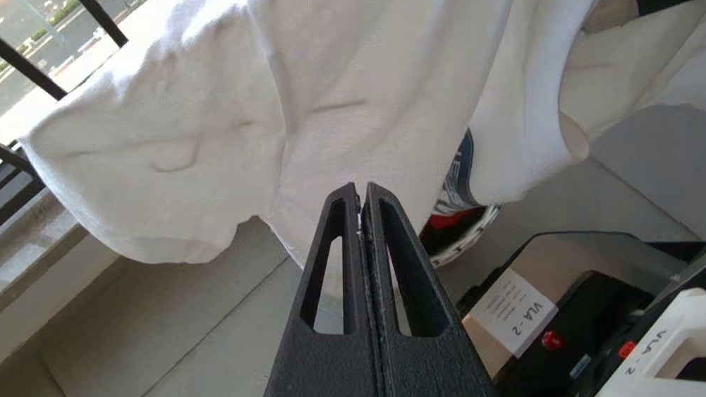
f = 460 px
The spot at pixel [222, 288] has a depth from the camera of 103.4 centimetres.
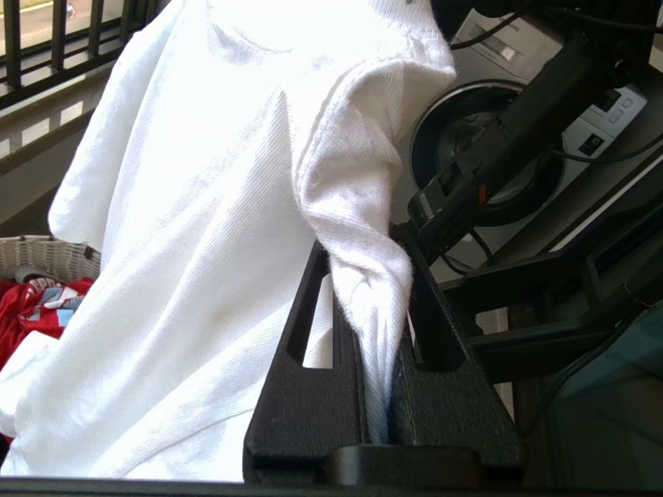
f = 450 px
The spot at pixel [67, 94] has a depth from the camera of 107.7 centimetres.
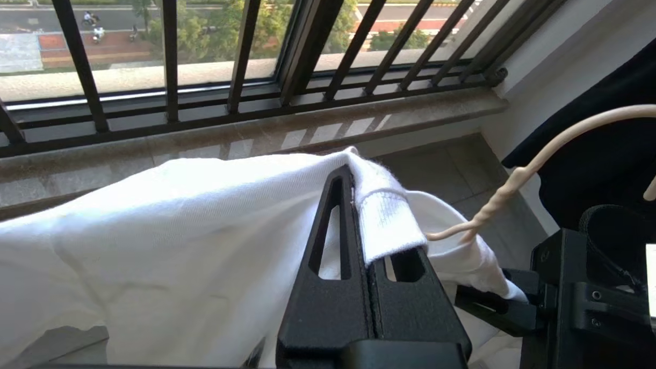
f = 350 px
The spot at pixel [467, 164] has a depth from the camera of 145.4 centimetres.
